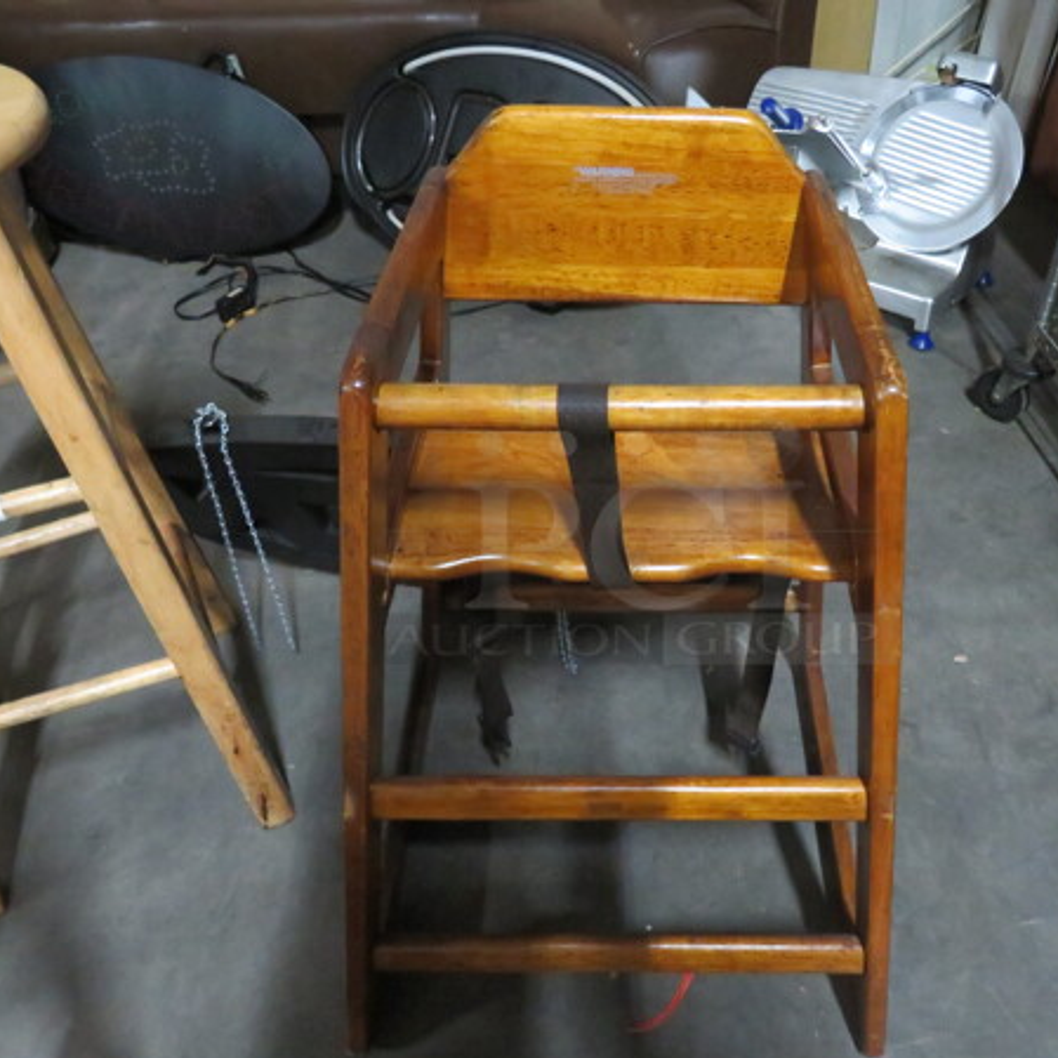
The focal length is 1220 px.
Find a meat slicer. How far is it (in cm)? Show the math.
Position in the image: (906, 170)
Edge pixels: (840, 71), (981, 286)
Size in pixels = √((981 - 840)² + (286 - 71)²) = 257 px
Actual size ≈ 39.5 cm
Distance = focal length · actual size / size in pixels = 1220 · 39.5 / 257 = 187.5 cm
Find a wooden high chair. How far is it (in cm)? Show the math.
Position in the image: (623, 510)
Edge pixels: (616, 114), (637, 969)
Size in pixels = √((637 - 616)² + (969 - 114)²) = 855 px
Actual size ≈ 74.3 cm
Distance = focal length · actual size / size in pixels = 1220 · 74.3 / 855 = 106.0 cm
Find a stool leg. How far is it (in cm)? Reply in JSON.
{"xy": [102, 477], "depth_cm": 101.0}
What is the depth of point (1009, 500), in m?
1.687
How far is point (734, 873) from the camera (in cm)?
124.1
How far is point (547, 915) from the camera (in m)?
1.213
